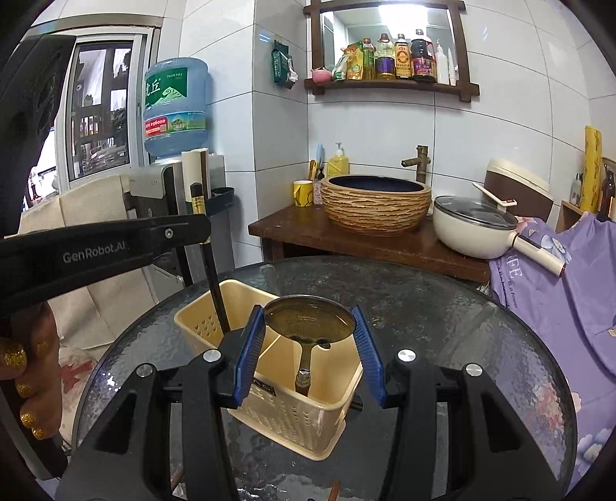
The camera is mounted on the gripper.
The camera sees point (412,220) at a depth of 663 millimetres.
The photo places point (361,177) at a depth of 913 millimetres.
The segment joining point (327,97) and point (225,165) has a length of 569 millimetres.
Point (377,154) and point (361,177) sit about 165 millimetres from each other.
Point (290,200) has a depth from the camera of 1045 millimetres.
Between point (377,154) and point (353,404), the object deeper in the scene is point (377,154).
